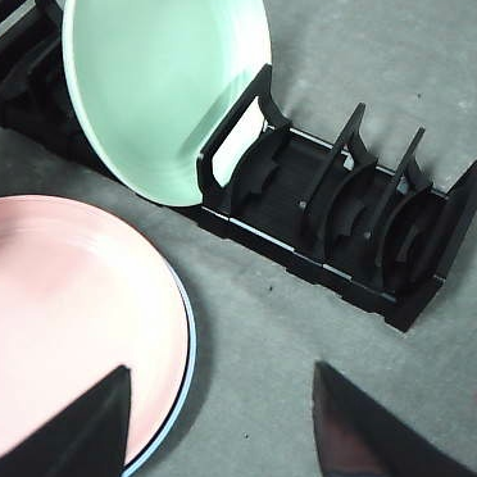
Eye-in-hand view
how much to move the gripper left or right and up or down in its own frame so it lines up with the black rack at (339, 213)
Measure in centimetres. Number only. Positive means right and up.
[+9.0, -6.5]
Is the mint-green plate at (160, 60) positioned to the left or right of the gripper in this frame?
left
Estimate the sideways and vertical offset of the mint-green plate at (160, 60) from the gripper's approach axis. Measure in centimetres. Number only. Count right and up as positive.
[-4.3, +4.5]
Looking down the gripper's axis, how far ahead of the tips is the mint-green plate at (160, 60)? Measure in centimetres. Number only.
33.4
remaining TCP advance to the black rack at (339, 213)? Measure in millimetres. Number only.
313
